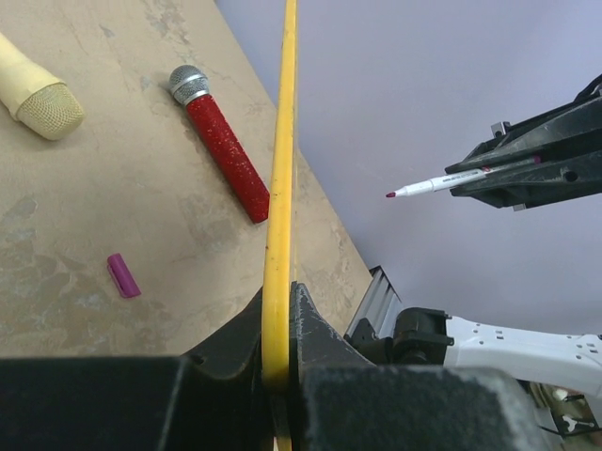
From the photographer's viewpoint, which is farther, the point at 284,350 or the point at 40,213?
the point at 40,213

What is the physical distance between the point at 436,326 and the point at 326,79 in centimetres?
50.9

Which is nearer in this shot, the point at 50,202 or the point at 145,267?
the point at 50,202

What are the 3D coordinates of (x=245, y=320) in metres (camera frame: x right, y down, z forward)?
(-0.016, 0.025, 0.098)

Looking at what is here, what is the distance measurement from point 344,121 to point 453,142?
0.215 meters

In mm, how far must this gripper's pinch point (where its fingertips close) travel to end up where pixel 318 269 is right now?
472

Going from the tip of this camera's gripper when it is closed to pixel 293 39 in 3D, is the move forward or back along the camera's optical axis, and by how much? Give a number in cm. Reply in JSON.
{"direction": "forward", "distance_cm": 2.0}

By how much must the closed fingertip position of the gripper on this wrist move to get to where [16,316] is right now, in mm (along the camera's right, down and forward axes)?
(-193, 36, 103)

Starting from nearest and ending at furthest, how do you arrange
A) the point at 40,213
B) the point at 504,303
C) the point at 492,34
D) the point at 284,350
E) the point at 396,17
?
the point at 284,350
the point at 40,213
the point at 492,34
the point at 396,17
the point at 504,303

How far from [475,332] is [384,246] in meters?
0.339

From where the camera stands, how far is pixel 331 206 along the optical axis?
77.2 centimetres

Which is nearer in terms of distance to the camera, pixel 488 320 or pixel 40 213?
pixel 40 213

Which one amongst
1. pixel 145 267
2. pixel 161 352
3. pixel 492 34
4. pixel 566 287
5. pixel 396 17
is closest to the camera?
pixel 161 352

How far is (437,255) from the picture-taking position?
769 millimetres

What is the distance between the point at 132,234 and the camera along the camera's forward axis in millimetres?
353

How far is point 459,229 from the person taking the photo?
734mm

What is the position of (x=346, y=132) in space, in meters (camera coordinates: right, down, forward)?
(0.081, -0.196, 0.750)

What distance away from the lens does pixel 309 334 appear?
89mm

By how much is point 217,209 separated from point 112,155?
0.457 feet

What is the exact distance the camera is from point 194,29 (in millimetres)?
618

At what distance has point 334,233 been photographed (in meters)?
0.727

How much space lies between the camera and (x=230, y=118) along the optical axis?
0.592 m

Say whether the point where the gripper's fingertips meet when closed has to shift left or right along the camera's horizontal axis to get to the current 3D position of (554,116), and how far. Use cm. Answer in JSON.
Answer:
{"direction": "right", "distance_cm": 19.4}

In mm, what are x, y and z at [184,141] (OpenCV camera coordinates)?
(-159, -113, 474)

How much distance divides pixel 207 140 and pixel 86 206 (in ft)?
0.661

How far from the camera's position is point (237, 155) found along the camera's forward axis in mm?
492

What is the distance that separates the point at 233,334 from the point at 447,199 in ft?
2.304
